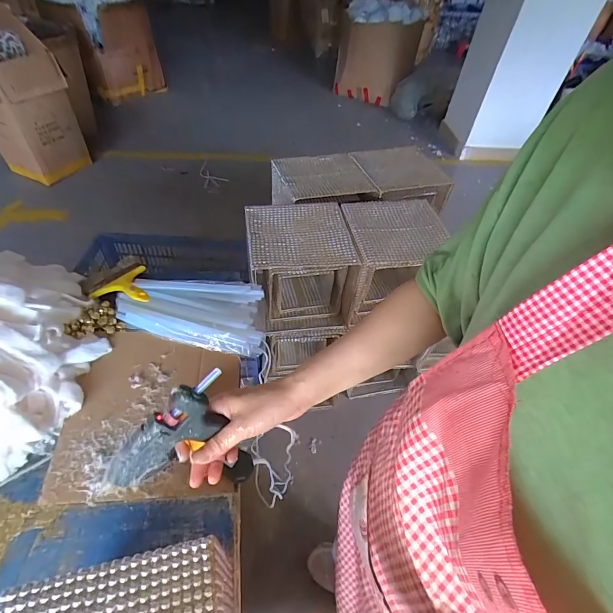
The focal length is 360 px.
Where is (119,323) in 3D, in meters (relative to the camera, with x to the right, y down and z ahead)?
(-0.423, 0.038, 0.818)

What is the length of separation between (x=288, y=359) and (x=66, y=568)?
0.906 meters

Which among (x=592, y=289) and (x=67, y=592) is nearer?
(x=592, y=289)

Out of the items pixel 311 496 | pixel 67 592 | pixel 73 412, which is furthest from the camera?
pixel 311 496

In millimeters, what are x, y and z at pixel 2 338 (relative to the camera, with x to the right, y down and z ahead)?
(-559, 58, 666)

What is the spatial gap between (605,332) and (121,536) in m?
0.677

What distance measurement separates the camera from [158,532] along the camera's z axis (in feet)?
1.862

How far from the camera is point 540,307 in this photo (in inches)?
7.91

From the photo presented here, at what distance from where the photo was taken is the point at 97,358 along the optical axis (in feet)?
2.480

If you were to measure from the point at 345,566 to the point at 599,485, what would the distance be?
57.2 cm

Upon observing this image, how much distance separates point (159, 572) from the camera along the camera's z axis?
1.208ft

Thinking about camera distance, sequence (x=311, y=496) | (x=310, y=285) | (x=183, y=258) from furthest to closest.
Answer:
1. (x=183, y=258)
2. (x=311, y=496)
3. (x=310, y=285)

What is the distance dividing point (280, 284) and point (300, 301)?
88mm

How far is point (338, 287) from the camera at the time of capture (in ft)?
3.577

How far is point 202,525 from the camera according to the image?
577mm

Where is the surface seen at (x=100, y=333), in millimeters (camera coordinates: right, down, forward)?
(-453, 59, 797)

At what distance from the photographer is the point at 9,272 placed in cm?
74.9

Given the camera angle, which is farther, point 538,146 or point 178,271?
point 178,271

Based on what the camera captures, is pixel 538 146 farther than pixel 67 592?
No

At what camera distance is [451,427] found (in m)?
0.250

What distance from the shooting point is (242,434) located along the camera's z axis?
0.368m

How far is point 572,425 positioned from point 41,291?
2.947 feet

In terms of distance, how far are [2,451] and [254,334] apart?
48.2 cm
